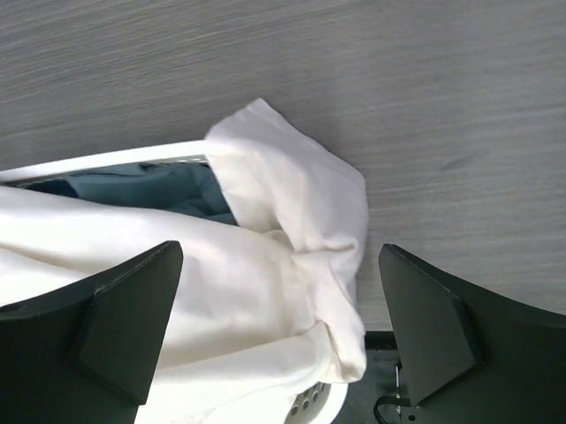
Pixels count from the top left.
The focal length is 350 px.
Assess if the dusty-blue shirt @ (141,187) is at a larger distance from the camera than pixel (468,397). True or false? True
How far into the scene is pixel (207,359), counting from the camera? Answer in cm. Its depth is about 22.7 centimetres.
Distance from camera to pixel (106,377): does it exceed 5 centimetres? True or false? True
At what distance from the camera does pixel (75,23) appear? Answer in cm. Close to 32.8 centimetres.
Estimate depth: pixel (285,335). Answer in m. Pixel (285,335) sits about 0.239 metres away.
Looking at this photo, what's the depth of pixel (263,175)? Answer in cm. Approximately 23.0 centimetres.
